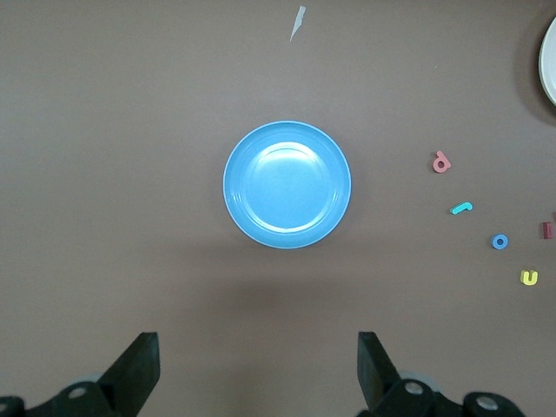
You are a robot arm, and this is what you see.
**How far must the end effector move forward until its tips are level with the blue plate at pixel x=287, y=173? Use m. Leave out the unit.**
0.383

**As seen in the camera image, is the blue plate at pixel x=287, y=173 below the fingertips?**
no

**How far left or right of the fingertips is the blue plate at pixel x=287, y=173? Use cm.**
2.0 to the right

